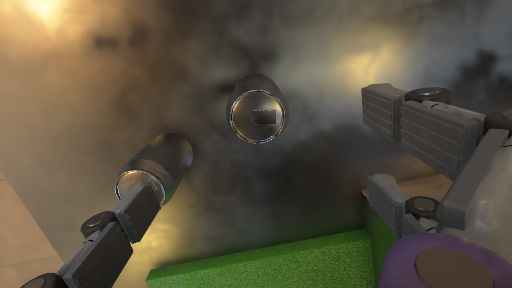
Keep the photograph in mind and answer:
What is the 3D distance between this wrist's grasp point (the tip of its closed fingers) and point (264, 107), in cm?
10.0

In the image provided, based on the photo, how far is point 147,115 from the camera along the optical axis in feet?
1.153

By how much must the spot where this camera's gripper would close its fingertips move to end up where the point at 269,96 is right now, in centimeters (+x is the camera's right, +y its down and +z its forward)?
(1.2, -6.2, 8.1)

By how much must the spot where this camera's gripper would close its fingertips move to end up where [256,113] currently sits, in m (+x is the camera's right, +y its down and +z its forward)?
(0.000, -0.047, 0.085)

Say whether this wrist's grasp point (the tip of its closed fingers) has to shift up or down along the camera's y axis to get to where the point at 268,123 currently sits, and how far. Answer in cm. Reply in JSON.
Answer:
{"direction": "up", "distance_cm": 3.7}

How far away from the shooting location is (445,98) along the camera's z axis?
0.290 ft

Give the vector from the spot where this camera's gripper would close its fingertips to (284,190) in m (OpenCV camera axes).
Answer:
(0.046, 0.059, 0.252)

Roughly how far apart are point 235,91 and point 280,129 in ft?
0.188

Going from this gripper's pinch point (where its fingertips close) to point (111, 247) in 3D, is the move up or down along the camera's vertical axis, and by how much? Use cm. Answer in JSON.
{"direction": "down", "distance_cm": 2.8}

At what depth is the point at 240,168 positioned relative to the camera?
383mm

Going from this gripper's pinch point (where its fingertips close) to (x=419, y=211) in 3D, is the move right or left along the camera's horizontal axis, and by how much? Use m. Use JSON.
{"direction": "right", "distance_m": 0.074}

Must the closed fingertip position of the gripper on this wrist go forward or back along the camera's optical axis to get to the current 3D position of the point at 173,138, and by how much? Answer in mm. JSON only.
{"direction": "forward", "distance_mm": 186}

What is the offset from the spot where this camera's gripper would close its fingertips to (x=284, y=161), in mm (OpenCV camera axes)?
(44, 10, 234)

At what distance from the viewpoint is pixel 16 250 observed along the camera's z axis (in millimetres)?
1605

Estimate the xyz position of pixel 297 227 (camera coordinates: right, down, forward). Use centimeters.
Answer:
(7.3, 14.6, 42.5)

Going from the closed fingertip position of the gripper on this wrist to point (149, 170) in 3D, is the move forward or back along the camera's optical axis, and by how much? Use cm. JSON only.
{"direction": "forward", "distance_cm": 10.9}

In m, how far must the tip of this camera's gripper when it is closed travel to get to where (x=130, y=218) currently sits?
0.071

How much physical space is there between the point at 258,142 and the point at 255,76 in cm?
8.9

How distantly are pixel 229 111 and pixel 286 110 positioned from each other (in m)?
0.056

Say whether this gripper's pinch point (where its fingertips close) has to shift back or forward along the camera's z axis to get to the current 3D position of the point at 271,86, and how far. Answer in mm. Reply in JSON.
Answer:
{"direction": "forward", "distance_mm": 88}
